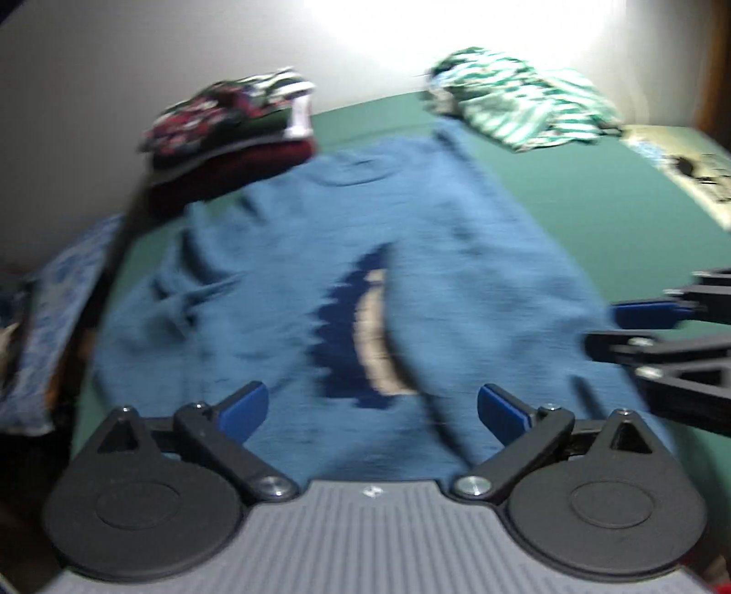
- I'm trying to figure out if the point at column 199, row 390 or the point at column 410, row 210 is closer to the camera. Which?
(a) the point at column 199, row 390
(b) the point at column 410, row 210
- (a)
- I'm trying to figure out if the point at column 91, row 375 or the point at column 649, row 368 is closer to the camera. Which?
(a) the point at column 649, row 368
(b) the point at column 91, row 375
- (a)
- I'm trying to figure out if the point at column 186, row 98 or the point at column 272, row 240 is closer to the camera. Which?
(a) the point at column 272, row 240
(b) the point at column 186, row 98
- (a)
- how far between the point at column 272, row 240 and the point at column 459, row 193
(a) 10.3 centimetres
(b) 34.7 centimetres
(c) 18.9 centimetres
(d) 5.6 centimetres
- (c)
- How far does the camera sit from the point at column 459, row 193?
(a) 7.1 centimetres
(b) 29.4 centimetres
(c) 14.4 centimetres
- (b)
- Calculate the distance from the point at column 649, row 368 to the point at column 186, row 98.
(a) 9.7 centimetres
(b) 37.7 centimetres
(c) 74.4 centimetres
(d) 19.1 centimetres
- (c)
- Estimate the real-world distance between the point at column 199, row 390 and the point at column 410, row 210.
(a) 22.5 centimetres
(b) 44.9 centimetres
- (a)
